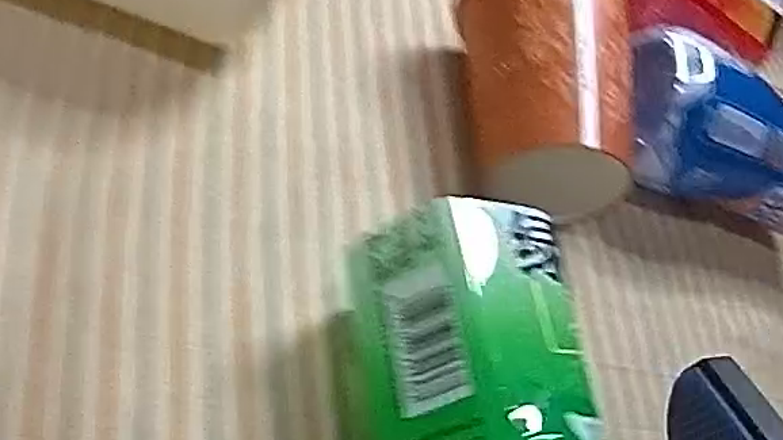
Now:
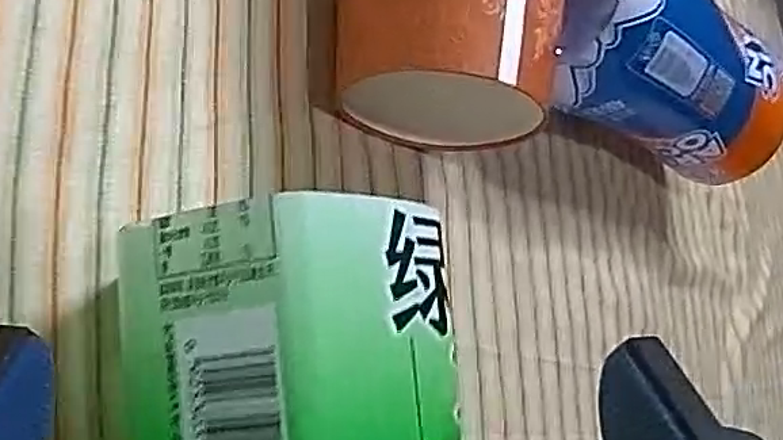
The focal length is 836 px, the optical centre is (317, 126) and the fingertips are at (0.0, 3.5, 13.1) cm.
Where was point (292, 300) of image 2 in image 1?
[452, 258]
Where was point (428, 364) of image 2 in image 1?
[549, 297]
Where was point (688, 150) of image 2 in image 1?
[777, 206]
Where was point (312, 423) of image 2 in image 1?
[475, 329]
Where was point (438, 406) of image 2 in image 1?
[559, 321]
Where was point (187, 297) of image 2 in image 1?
[388, 270]
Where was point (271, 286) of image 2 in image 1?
[439, 252]
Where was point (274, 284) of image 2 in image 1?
[440, 251]
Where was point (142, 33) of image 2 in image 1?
[341, 156]
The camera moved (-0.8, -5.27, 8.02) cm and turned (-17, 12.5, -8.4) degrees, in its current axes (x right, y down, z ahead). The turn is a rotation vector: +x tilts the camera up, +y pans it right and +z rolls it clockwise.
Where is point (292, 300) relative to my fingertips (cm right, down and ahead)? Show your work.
In image 1: (452, 258)
Lens distortion: small
Corrected for the turn = (452, 258) rotated by (17, -12.5, 8.4) degrees = (265, 13)
Parallax in y = 13 - 300 = -287 px
Pixels from centre = 13 - 126 = -113 px
Depth = (focal length * move down - pixels from centre * move ahead) / parallax = (836 * (-5.27) - (-113) * 8.02) / (-287) = (-4405.72 - (-906.26)) / (-287) = -3499.46 / (-287) = 12.2 cm
Right of the camera = (x - centre x) * depth / focal length = (292 - 317) * 12.2 / 836 = -0.4 cm
Down from the camera = (y - centre y) * depth / focal length = (300 - 126) * 12.2 / 836 = 2.5 cm
From the fingertips = (right, down, depth) - fingertips = (-0.4, 2.5, 12.2) - (0.0, 3.5, 13.1) = (-0.4, -1.0, -0.9) cm
Between the fingers? maybe
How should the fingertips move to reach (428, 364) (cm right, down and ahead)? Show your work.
In image 1: (549, 297)
Lens distortion: small
Corrected for the turn = (549, 297) rotated by (17, -12.5, 8.4) degrees = (350, 62)
Parallax in y = 62 - 364 = -302 px
Pixels from centre = 62 - 126 = -64 px
Depth = (focal length * move down - pixels from centre * move ahead) / parallax = (836 * (-5.27) - (-64) * 8.02) / (-302) = (-4405.72 - (-513.28)) / (-302) = -3892.44 / (-302) = 12.9 cm
Right of the camera ~ 1.8 cm
Down from the camera ~ 3.8 cm
From the fingertips = (right, down, depth) - fingertips = (1.8, 3.8, 12.9) - (0.0, 3.5, 13.1) = (1.8, 0.3, -0.2) cm
Between the fingers? yes
